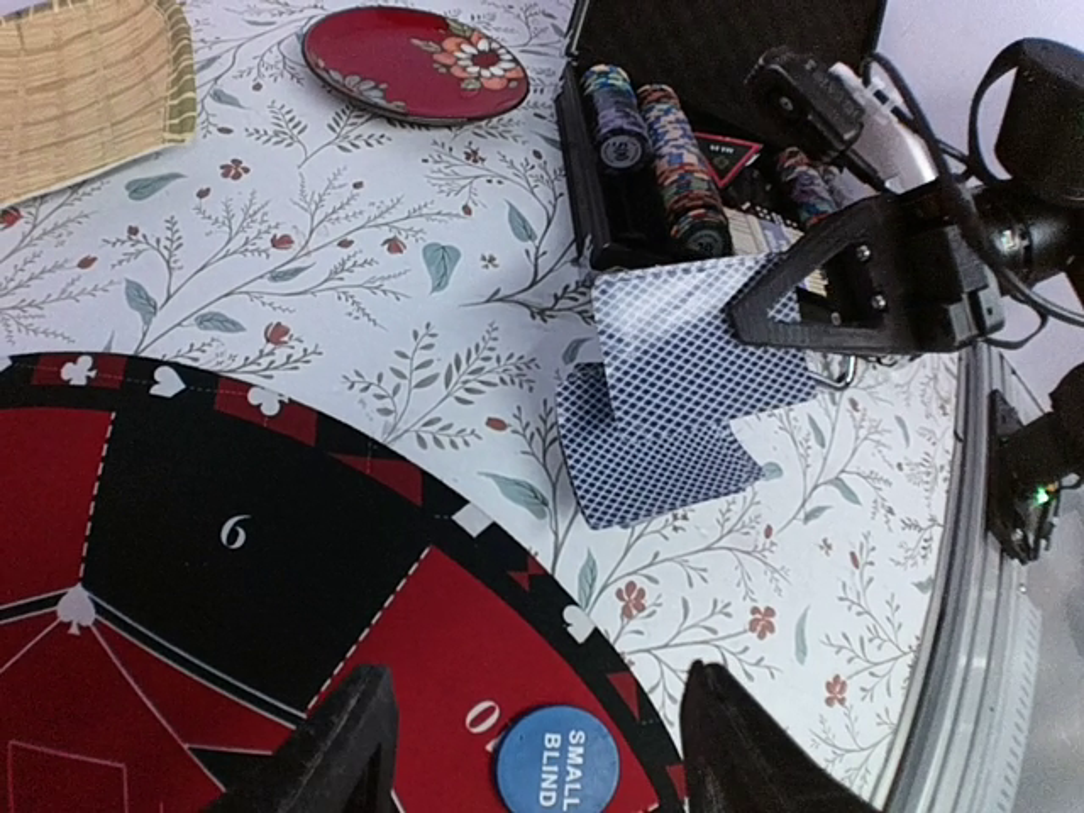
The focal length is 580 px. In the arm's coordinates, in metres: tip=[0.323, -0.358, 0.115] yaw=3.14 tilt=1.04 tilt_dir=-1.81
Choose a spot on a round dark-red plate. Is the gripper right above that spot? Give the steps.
Round dark-red plate: at (415, 66)
Going straight down, the gripper lands at: (424, 700)
Gap right in the image: about -0.052 m
Gap up in the image: about 0.372 m
Image right, in the arm's axes = (cos(yaw), sin(yaw)) = (cos(3.14), sin(3.14)) = (-1.000, 0.002)
Image up, in the arm's axes = (-sin(yaw), cos(yaw)) = (-0.002, -1.000)
Move = gap right * image right + gap up * image up = -0.052 * (-1.000, 0.002) + 0.372 * (-0.002, -1.000) = (0.051, -0.372) m
New position = tip + move = (0.323, -0.358) + (0.051, -0.372) = (0.374, -0.730) m
Distance to move = sqrt(0.051^2 + (-0.372)^2) = 0.375 m
Lined up (within 0.02 m)? 0.375 >= 0.02, so no
